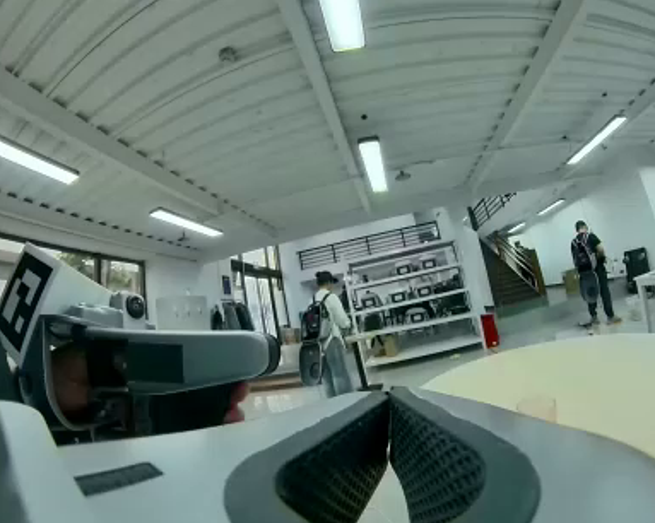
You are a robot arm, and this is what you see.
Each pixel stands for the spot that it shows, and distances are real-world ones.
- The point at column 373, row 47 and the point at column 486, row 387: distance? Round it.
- 227 centimetres
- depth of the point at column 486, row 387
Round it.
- Around 72 centimetres.
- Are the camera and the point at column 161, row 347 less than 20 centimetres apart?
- Yep.
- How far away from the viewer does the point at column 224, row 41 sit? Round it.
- Somewhere near 145 centimetres.
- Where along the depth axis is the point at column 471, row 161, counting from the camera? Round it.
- Estimated at 341 centimetres.
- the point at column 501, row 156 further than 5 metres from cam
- Nope.
